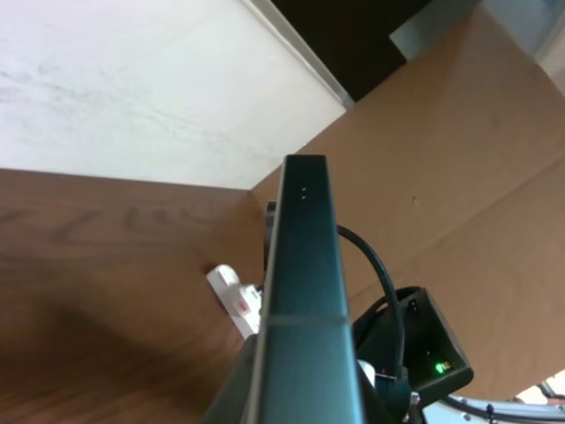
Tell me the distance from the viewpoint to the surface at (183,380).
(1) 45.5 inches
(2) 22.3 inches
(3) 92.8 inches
2
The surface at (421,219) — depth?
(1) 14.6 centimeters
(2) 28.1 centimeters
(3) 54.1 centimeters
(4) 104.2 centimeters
4
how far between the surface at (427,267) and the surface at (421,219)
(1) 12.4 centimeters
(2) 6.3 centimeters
1
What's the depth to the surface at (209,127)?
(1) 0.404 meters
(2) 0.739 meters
2
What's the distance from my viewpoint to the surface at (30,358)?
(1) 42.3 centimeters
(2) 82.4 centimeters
1
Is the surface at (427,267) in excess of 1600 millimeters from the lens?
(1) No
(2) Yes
1
